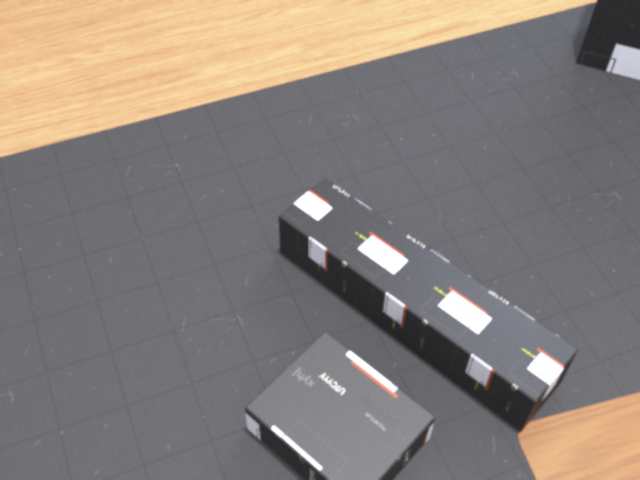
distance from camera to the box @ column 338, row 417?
I'd say 18.3 inches.
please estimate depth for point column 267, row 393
Estimated at 18.6 inches.
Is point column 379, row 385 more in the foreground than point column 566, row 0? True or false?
true
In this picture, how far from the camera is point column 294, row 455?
Looks like 18.0 inches.
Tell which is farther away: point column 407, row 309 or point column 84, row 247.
Probably point column 84, row 247.
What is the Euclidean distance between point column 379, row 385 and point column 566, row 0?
About 66.0 inches.
